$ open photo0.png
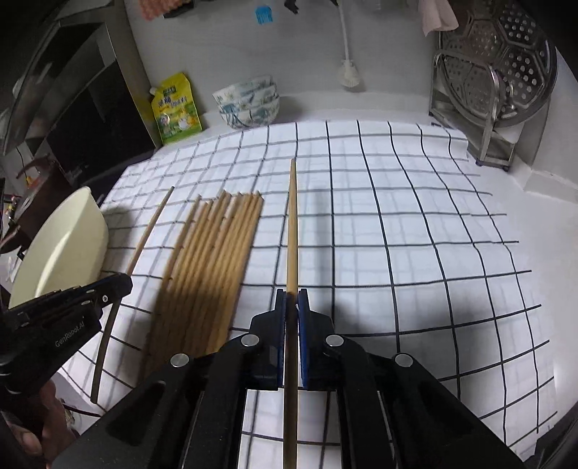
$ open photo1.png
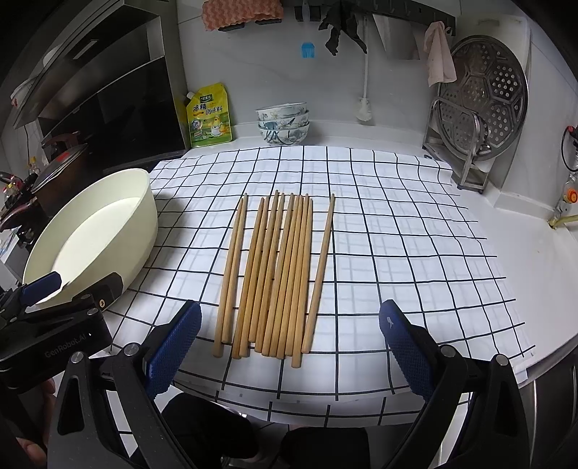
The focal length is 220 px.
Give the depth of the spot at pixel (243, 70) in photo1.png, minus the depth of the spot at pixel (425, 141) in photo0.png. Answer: 17.6 centimetres
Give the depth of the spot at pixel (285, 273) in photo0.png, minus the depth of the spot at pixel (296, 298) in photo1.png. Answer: -3.3 centimetres
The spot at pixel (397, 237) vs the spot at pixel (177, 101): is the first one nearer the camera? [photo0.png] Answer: yes
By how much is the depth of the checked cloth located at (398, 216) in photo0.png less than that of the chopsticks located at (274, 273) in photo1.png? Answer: 4.4 centimetres
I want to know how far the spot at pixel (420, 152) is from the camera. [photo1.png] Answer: 48.3 centimetres
